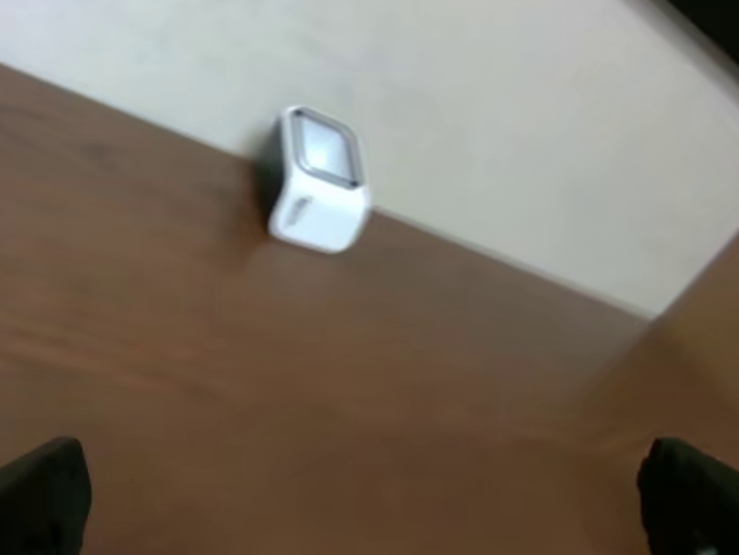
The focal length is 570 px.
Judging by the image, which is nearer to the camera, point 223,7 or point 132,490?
point 132,490

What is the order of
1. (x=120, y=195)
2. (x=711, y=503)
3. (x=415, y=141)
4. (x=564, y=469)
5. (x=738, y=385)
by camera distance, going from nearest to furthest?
(x=711, y=503) → (x=120, y=195) → (x=564, y=469) → (x=415, y=141) → (x=738, y=385)

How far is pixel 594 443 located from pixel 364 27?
474 mm

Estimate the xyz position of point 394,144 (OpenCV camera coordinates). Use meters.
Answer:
(0.028, -0.156, 0.670)

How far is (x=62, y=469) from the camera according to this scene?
0.087m

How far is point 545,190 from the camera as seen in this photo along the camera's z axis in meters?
0.791

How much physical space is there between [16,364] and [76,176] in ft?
0.639

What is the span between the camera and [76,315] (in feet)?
1.073

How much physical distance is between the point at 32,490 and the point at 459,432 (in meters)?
0.399

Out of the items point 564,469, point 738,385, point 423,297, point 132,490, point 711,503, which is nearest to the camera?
point 711,503

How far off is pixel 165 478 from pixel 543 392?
1.356 feet

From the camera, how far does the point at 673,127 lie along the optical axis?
795 mm

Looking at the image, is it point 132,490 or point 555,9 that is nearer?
point 132,490

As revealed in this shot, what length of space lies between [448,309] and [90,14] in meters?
0.441

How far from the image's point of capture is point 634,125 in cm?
77.0

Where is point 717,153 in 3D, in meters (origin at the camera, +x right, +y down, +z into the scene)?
(0.522, -0.186, 0.857)

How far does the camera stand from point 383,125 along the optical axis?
2.133 ft

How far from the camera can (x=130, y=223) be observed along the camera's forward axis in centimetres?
42.0

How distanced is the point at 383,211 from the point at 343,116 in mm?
144

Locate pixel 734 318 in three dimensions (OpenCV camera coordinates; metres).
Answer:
(0.614, 0.069, 0.965)

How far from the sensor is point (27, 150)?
41.8cm

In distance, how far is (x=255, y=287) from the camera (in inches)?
17.63

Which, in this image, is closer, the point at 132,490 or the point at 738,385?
the point at 132,490
